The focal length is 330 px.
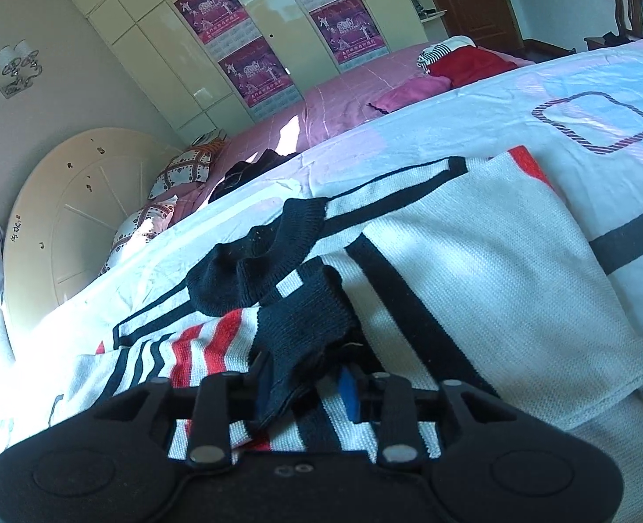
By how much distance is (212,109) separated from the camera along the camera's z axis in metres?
2.223

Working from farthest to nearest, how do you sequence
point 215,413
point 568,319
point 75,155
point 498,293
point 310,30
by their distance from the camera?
1. point 310,30
2. point 75,155
3. point 498,293
4. point 568,319
5. point 215,413

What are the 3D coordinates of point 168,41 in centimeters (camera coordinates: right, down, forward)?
(-107.6, -162.7, 179.2)

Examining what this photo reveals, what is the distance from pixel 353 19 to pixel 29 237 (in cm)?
233.9

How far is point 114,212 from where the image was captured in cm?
139.2

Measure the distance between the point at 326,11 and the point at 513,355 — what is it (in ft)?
8.126

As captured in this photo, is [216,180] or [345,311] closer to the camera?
[345,311]

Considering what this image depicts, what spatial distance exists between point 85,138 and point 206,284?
5.493 ft

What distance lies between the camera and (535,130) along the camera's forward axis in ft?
0.756

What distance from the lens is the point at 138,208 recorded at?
5.164 feet

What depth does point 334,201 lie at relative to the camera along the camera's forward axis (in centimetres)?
27.2

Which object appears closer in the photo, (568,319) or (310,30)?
(568,319)

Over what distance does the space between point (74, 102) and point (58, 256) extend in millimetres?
1041

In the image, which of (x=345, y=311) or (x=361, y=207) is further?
(x=361, y=207)

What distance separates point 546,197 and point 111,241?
161.9cm

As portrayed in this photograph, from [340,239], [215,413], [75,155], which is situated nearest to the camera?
[215,413]

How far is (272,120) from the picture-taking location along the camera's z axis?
179.1 centimetres

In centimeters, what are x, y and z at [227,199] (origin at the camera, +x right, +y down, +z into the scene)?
(-12.3, -8.3, 41.6)

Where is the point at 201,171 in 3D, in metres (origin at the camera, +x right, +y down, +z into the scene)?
(-0.619, -0.477, 1.581)

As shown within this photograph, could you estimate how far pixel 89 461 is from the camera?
42 millimetres

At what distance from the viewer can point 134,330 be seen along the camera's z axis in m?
0.302

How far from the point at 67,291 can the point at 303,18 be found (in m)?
2.192

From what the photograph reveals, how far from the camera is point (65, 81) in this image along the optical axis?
1.274m
